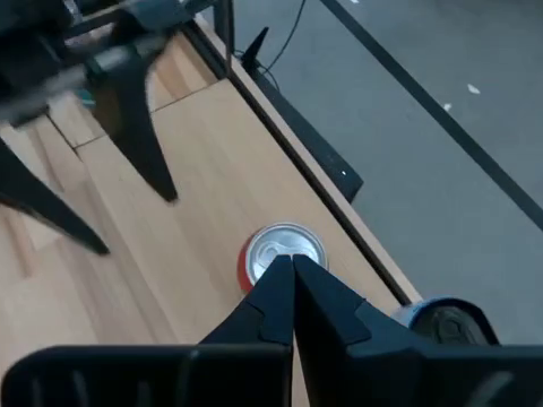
**Question:** Measure how far the spot at pixel (324,319) and the spot at pixel (520,287) are from each other.
(a) 1545 millimetres
(b) 892 millimetres
**Answer:** (a)

**Question:** Depth reading at the spot at pixel (34,150)?
(a) 770 millimetres
(b) 445 millimetres
(c) 257 millimetres
(d) 1332 millimetres
**Answer:** (b)

**Question:** Is the separation between the spot at pixel (324,319) and the camera under 35 millimetres?
(a) Yes
(b) No
**Answer:** (b)

